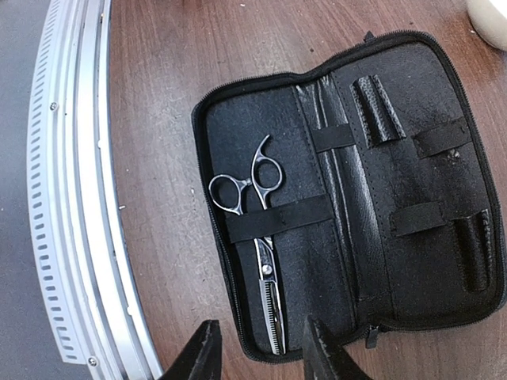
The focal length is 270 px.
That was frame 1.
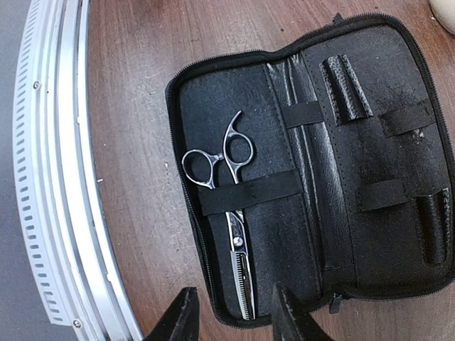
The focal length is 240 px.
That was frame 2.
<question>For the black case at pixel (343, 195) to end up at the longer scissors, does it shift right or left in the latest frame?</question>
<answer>left</answer>
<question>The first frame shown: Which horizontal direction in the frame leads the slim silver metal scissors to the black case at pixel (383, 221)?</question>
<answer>right</answer>
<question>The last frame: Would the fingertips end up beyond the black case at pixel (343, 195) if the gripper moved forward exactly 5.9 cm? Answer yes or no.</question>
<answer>no</answer>
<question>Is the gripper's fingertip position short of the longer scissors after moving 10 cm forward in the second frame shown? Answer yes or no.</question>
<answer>no</answer>
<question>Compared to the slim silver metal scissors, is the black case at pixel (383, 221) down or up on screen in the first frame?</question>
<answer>up</answer>
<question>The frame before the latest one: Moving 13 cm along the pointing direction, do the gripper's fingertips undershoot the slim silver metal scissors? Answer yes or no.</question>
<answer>no</answer>
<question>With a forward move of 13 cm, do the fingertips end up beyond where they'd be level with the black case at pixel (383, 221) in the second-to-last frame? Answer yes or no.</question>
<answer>yes</answer>
